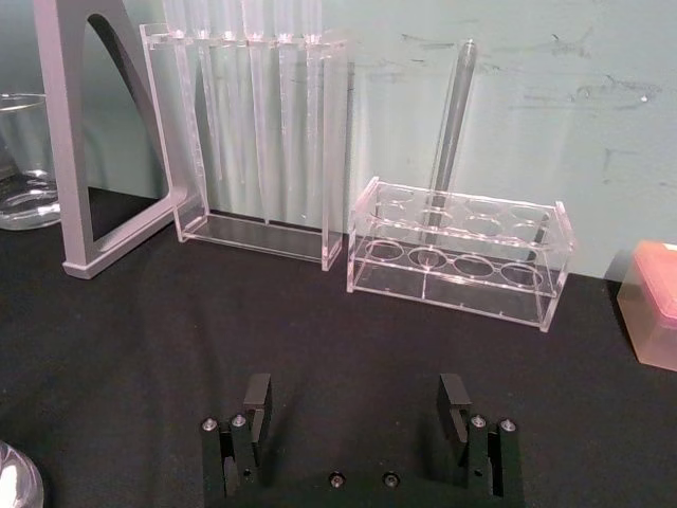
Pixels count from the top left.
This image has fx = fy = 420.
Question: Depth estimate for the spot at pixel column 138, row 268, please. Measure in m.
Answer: About 0.365 m from the camera.

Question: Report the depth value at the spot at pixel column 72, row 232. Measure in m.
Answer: It's roughly 0.339 m from the lens.

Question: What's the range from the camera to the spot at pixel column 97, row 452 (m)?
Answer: Close to 0.217 m.

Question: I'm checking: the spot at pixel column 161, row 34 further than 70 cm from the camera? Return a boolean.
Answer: false

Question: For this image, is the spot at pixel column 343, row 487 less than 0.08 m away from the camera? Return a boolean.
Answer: false

